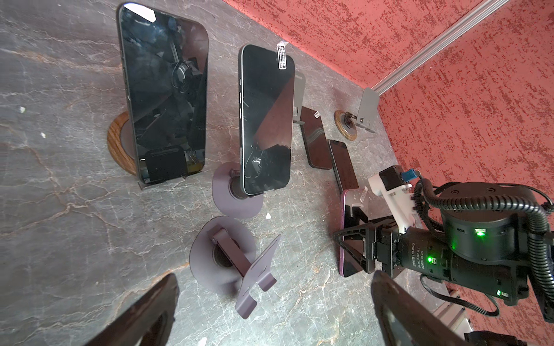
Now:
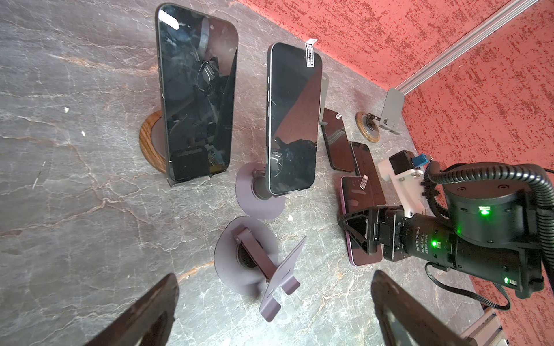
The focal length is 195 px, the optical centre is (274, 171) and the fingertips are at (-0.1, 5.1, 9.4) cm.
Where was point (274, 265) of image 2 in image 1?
[250, 262]
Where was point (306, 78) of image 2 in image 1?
[283, 80]
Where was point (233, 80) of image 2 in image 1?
[206, 79]
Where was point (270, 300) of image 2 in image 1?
[246, 297]
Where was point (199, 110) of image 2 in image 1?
[178, 105]
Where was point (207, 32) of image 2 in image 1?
[175, 32]
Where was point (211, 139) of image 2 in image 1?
[189, 138]
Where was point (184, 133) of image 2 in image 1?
[163, 130]
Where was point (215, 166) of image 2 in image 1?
[196, 164]
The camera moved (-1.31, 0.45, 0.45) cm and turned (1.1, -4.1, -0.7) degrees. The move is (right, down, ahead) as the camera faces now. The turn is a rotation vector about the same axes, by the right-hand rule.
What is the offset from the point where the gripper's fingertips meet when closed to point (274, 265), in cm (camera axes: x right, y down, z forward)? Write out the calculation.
Same point in image 1: (250, 262)
Lens distortion: small
With the camera's turn undone = (250, 262) rotated by (-1.1, 4.1, 0.7) degrees = (263, 266)
Disparity in x = 263 - 274 = -11 px
Pixels from centre = 263 - 274 = -11 px
Depth = (focal length * move right - pixels from centre * move ahead) / disparity = (195 * (-1.31) - (-11) * 0.45) / (-11) = (-255.45 - (-4.95)) / (-11) = -250.5 / (-11) = 22.8 cm
Right of the camera ≈ 0.0 cm
Down from the camera ≈ 10.2 cm
Offset = (right, down, depth) - fingertips = (0.0, 10.2, 22.8) - (-0.1, 5.1, 9.4) = (0.1, 5.1, 13.4) cm
Is that point where the fingertips would close? no
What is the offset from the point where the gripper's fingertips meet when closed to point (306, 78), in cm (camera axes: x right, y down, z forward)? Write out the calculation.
Same point in image 1: (283, 80)
Lens distortion: small
With the camera's turn undone = (283, 80) rotated by (-1.1, 4.1, 0.7) degrees = (298, 84)
Disparity in x = 298 - 306 = -8 px, too small to triangulate
Depth by eye ≈ 21.3 cm
Right of the camera ≈ 3.4 cm
Down from the camera ≈ -9.5 cm
Offset = (right, down, depth) - fingertips = (3.4, -9.5, 21.3) - (-0.1, 5.1, 9.4) = (3.5, -14.6, 11.9) cm
Is that point where the fingertips would close? no
